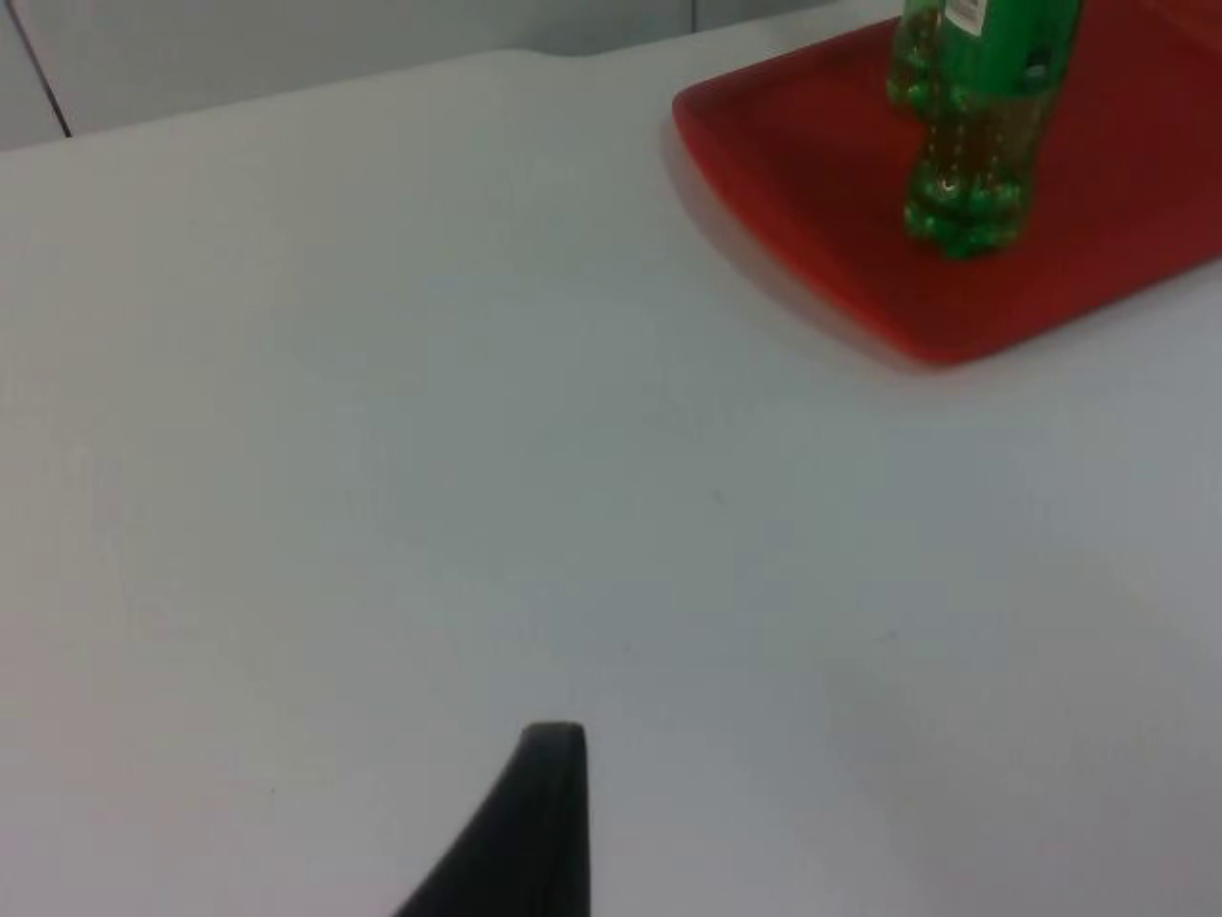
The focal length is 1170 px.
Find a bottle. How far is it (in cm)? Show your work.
Pixel: (1003, 48)
Endpoints: (930, 106), (1043, 135)
Span in the image = √((1043 - 930)² + (135 - 106)²) = 117 px
Physical span ≈ 5.4 cm
Depth = focal length · physical span / span in the image = 1170 · 5.4 / 117 = 54.0 cm
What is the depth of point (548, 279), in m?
0.601
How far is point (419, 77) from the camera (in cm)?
72.7
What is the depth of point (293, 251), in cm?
62.2
